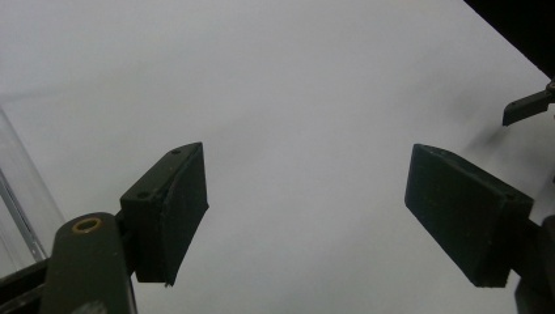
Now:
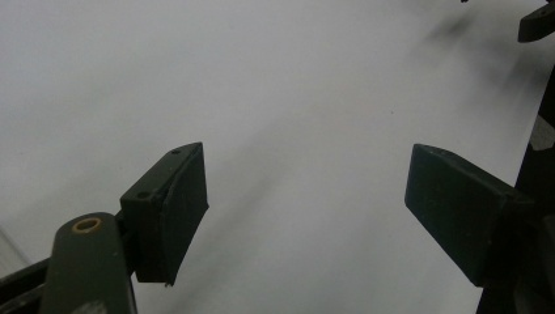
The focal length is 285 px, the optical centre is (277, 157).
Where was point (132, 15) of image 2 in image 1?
[221, 119]
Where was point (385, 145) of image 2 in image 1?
[420, 258]
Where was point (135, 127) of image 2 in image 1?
[218, 230]
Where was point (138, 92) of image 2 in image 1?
[221, 196]
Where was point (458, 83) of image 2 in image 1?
hidden
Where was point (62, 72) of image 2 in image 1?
hidden
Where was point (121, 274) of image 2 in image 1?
on the gripper
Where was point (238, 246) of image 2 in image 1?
out of view
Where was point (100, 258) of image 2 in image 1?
on the gripper
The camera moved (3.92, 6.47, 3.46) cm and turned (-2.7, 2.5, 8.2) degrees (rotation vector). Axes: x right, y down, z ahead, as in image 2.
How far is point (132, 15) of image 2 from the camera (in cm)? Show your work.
Same point in image 1: (221, 119)
Lens distortion: small
Corrected for the turn = (221, 119) rotated by (2.7, -2.5, -8.2) degrees = (202, 114)
Shift in y = 114 - 15 = 99 px
Pixels from centre = 114 - 157 = -43 px
Depth = (focal length * move down - pixels from centre * move ahead) / shift = (285 * 6.47 - (-43) * 3.46) / 99 = (1843.95 - (-148.78)) / 99 = 1992.73 / 99 = 20.1 cm
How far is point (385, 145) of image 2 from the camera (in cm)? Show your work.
Same point in image 1: (420, 258)
Lens distortion: small
Corrected for the turn = (420, 258) rotated by (2.7, -2.5, -8.2) degrees = (414, 222)
Shift in y = 222 - 145 = 77 px
Pixels from centre = 222 - 157 = 65 px
Depth = (focal length * move down - pixels from centre * move ahead) / shift = (285 * 6.47 - 65 * 3.46) / 77 = (1843.95 - 224.9) / 77 = 1619.05 / 77 = 21.0 cm
